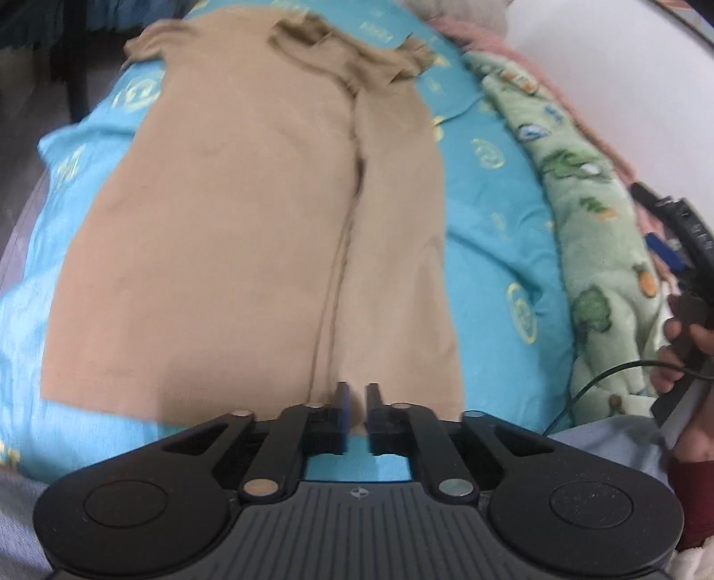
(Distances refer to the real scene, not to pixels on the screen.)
- What's the distance between pixel (441, 101) and pixel (374, 140)?
- 0.310 meters
- Can you tell how far pixel (240, 212) is from the camera?
- 0.222 meters
- Measure pixel (109, 449) to pixel (240, 212), straight line.
- 0.183 meters
